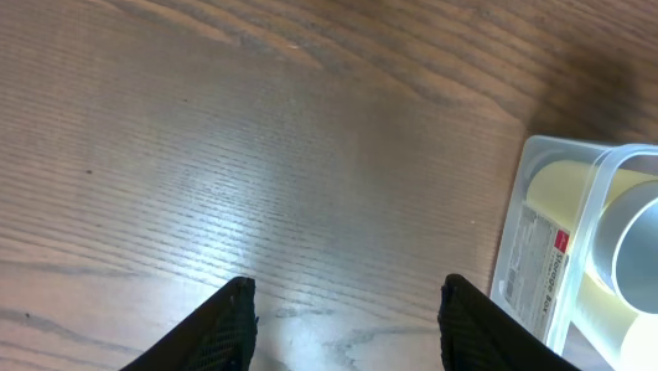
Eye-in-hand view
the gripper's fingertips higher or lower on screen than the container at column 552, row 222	lower
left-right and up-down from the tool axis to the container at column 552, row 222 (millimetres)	right by 135, then down by 78
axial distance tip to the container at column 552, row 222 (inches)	5
